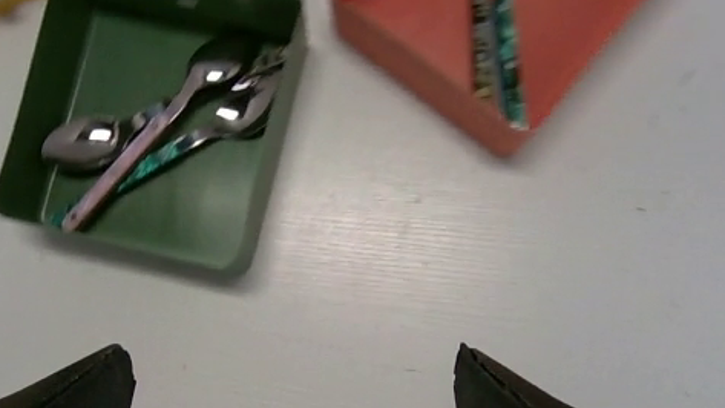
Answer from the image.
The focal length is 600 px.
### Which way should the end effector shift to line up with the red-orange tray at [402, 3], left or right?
Right.

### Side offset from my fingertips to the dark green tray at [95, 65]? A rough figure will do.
18 centimeters left.

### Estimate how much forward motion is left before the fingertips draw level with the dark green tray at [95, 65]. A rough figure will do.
37 centimeters.

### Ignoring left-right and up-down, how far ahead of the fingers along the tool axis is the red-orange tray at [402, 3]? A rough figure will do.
40 centimeters.

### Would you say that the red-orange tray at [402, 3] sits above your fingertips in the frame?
Yes.

